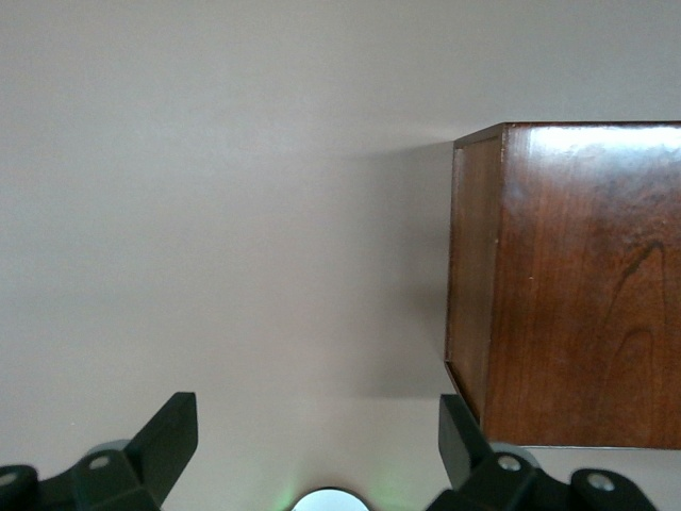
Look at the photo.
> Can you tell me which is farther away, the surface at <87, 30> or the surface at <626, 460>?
the surface at <626, 460>
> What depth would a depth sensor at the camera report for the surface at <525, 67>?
57.1 cm
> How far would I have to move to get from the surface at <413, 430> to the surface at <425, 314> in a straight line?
20.3 cm
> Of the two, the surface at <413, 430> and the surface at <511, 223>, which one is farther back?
the surface at <413, 430>
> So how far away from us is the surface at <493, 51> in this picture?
56.9 cm
